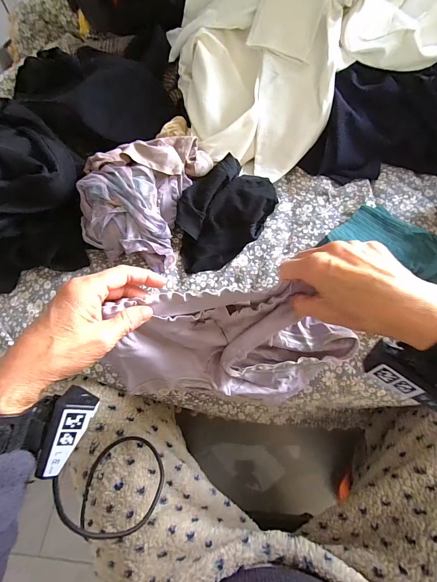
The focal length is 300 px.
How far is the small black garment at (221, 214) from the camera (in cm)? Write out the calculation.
Edge pixels: (183, 266), (274, 186)
True span ≈ 18.2 cm
Span in pixels = √((274 - 183)² + (266 - 186)²) = 121 px
Distance = focal length · true span / span in pixels = 300 · 18.2 / 121 = 45.1 cm
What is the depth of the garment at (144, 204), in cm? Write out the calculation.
Edge pixels: (160, 137), (161, 274)
True span ≈ 20.2 cm
Span in pixels = √((161 - 160)² + (274 - 137)²) = 137 px
Distance = focal length · true span / span in pixels = 300 · 20.2 / 137 = 44.2 cm
